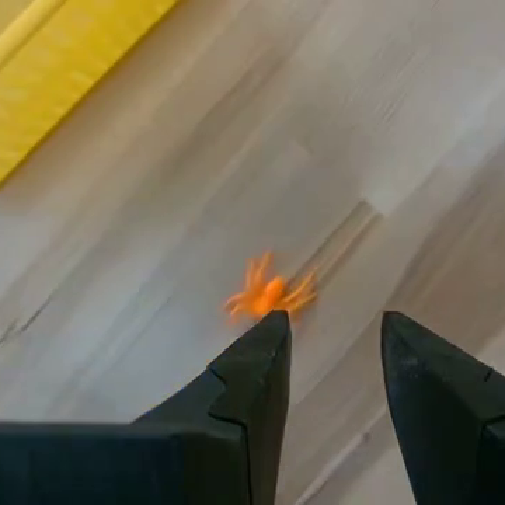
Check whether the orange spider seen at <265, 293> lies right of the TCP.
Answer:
No.
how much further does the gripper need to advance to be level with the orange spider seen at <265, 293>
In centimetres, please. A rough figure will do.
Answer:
5 cm.
